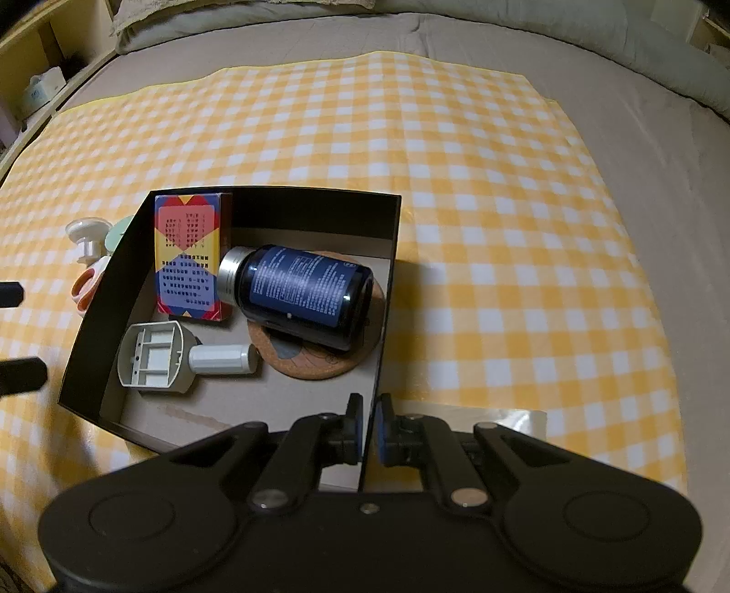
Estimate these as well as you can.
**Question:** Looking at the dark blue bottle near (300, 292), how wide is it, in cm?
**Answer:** 5 centimeters

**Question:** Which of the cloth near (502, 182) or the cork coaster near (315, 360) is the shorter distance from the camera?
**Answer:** the cork coaster

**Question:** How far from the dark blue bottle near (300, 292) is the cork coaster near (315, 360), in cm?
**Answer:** 5 centimeters

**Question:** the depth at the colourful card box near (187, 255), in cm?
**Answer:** 21 centimeters

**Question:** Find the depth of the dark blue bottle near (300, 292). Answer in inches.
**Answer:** 7 inches

